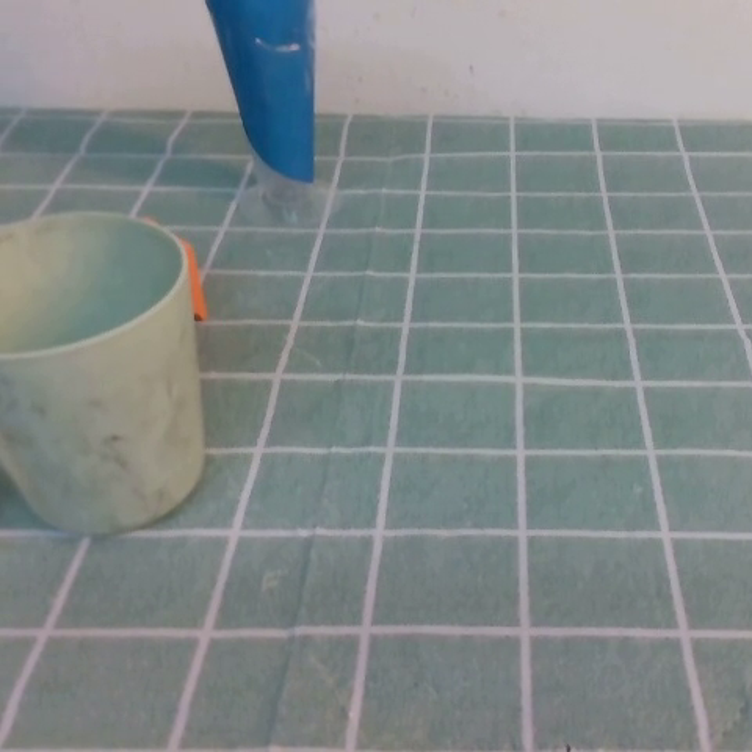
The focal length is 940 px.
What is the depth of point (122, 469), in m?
0.296
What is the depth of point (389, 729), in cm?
26.5
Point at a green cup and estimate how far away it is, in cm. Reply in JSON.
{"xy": [88, 368], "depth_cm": 26.3}
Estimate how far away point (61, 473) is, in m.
0.291
